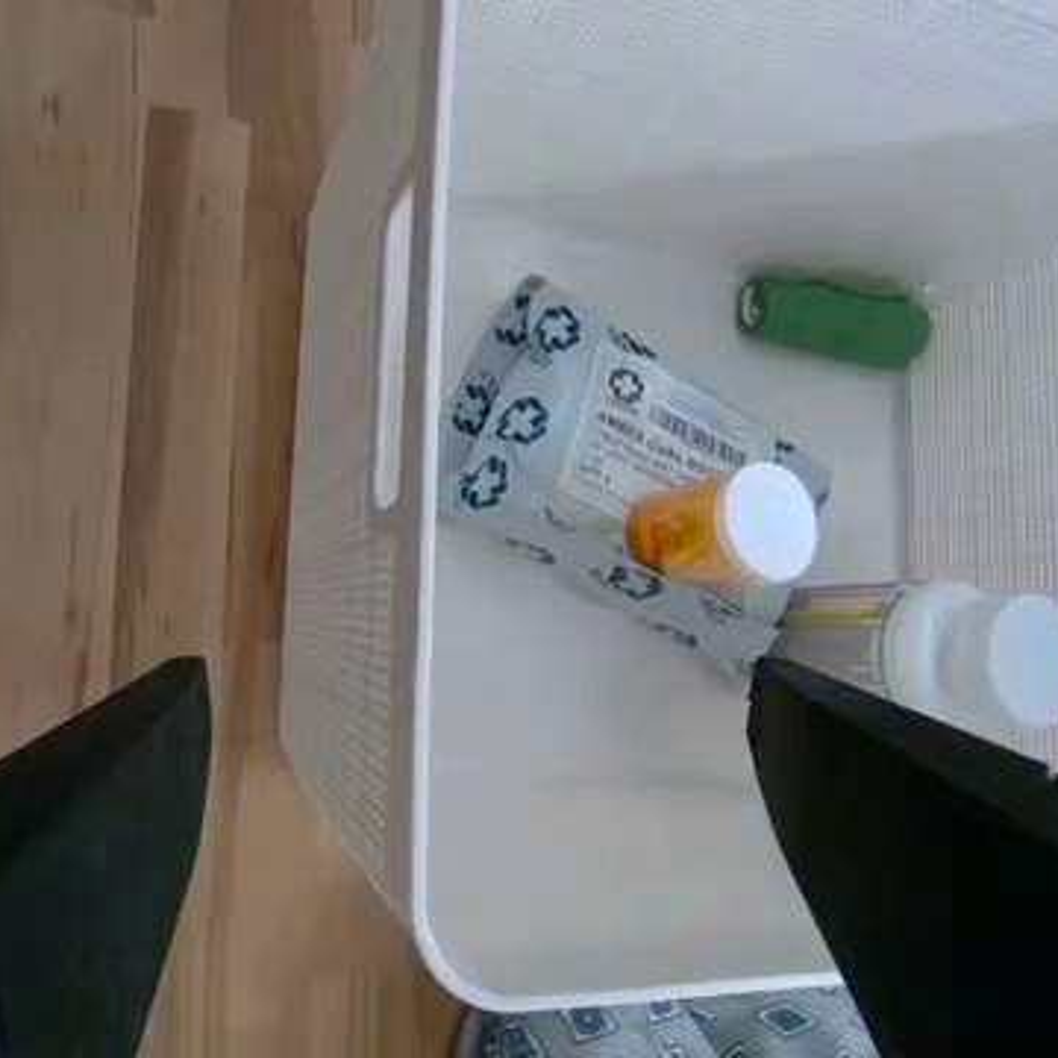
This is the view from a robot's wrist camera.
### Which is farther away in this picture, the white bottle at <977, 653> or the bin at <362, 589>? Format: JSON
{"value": "white bottle"}

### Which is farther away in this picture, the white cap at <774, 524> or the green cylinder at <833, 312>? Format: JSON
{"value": "green cylinder"}

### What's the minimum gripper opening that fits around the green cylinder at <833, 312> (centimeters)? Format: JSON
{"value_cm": 4}

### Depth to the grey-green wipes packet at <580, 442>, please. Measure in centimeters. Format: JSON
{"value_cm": 41}

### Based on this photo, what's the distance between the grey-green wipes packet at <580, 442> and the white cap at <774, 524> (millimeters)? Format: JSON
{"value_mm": 90}

